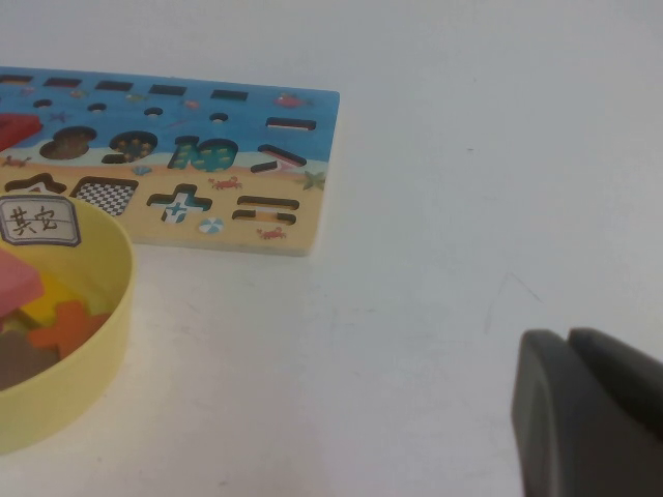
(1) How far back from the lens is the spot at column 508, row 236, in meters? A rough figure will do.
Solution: ~0.35 meters
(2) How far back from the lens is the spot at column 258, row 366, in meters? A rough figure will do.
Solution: ~0.28 meters
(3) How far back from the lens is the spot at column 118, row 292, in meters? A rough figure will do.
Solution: ~0.29 meters
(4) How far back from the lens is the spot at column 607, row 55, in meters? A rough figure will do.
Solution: ~0.51 meters
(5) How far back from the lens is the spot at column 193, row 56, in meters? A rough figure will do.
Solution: ~0.52 meters
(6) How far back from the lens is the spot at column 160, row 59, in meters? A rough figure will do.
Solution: ~0.52 meters
